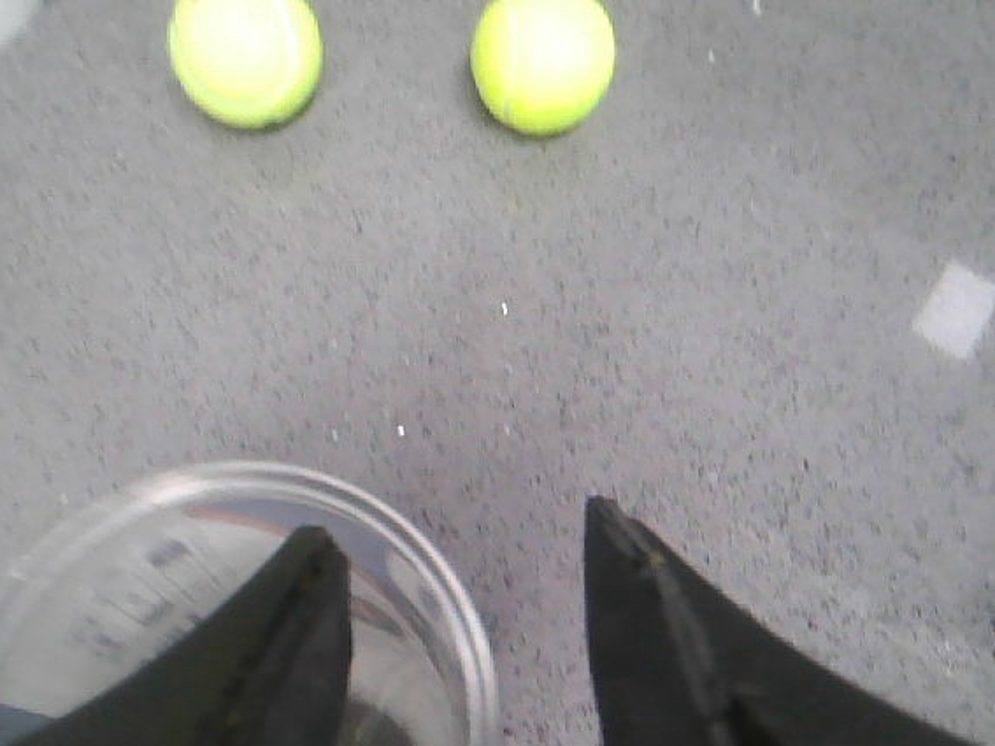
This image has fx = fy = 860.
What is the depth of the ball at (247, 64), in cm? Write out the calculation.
Physical span ≈ 6.6 cm
Edges: (172, 64), (322, 64)
Apparent span = 322 - 172 = 150 px
Distance from the camera = focal length * physical span / apparent span = 860 * 6.6 / 150 = 37.8 cm
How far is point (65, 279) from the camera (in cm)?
39.0
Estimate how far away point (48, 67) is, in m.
0.44
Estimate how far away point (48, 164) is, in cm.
41.7
